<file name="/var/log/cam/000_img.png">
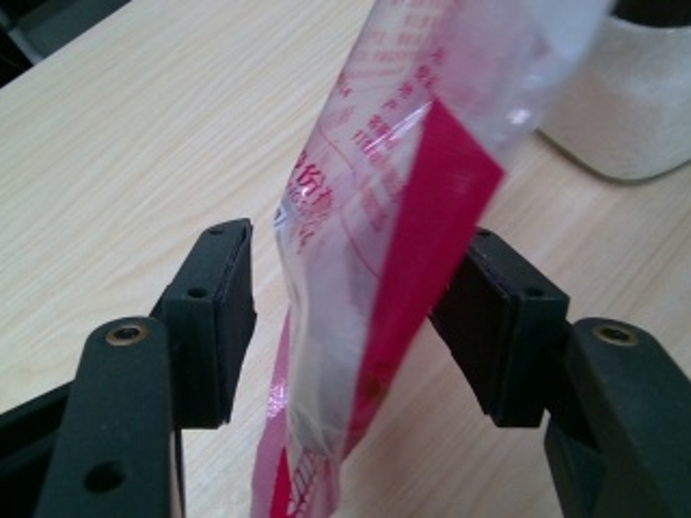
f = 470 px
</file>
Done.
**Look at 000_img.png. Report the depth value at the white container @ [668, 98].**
It's 15.7 cm away.

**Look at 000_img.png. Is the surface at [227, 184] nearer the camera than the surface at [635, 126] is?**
nope

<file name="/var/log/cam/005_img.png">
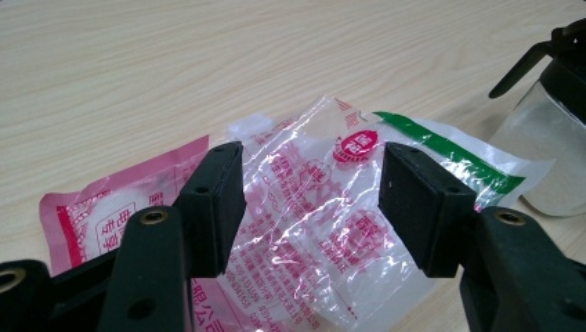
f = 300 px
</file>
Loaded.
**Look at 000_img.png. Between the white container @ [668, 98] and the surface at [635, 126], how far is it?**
1.3 cm or so.

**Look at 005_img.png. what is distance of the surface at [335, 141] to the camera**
Depth: 17.8 cm.

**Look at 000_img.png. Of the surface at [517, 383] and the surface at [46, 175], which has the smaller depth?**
Going with the surface at [517, 383].

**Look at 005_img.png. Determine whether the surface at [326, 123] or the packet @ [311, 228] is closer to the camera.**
It's the packet @ [311, 228].

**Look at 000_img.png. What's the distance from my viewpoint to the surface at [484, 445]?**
It's roughly 14.9 cm from the lens.

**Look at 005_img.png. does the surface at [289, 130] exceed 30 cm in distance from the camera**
nope

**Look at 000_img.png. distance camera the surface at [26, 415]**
6.6 cm from the camera.

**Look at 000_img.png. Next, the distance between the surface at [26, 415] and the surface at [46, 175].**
Around 30.3 cm.

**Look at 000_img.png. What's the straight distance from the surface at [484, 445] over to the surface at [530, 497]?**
Around 1.8 cm, point to point.

